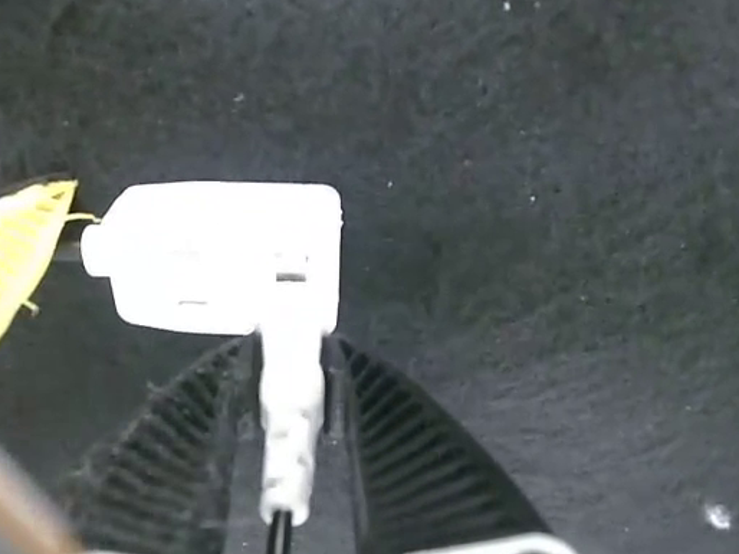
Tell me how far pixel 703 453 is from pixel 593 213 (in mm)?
83

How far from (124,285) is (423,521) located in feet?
0.285

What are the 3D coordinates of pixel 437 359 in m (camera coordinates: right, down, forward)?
(0.017, 0.021, 0.166)

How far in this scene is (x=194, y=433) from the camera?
0.327 feet

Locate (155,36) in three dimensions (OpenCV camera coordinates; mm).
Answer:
(-41, -46, 124)

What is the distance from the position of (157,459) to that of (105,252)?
0.060 metres

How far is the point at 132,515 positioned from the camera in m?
0.082

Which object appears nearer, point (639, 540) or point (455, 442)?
point (455, 442)

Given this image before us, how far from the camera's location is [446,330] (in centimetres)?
16.1

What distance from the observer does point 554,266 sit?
15.1 centimetres

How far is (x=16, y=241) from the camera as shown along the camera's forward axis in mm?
130

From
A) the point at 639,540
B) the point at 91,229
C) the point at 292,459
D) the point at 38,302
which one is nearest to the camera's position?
the point at 292,459

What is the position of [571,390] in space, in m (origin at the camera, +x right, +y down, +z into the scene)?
(0.051, 0.029, 0.170)

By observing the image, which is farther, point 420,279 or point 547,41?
point 420,279

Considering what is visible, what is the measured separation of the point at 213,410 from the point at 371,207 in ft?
0.193

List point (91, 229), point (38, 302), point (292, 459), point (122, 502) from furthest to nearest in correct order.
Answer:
1. point (38, 302)
2. point (91, 229)
3. point (292, 459)
4. point (122, 502)

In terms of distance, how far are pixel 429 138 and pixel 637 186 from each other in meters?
0.045

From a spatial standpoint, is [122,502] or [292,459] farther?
[292,459]

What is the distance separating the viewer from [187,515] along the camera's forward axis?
8.4cm

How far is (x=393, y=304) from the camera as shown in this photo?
157 mm

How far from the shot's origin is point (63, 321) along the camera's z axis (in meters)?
0.162

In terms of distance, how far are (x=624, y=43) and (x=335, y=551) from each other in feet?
0.544

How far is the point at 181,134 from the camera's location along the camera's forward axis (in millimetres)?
134
